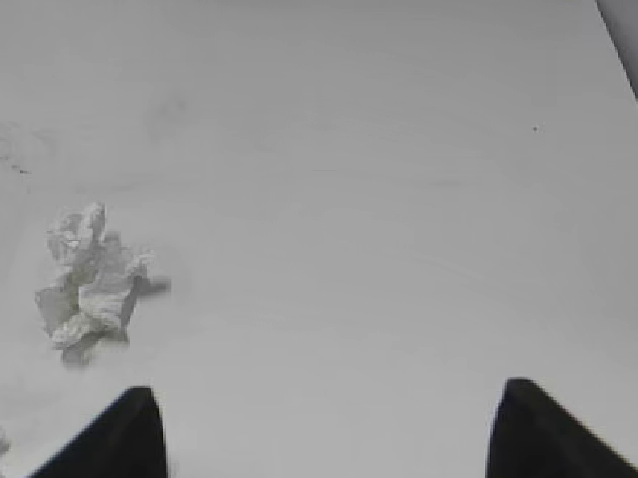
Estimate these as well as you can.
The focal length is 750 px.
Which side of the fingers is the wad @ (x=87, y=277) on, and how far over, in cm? 11.7 centimetres to the left
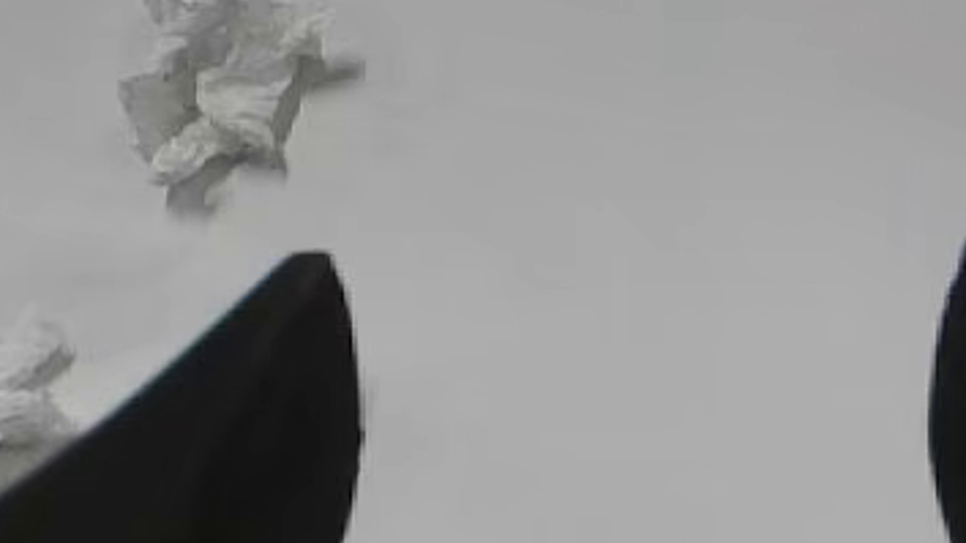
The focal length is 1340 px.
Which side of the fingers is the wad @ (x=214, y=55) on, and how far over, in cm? 11.6 centimetres to the left
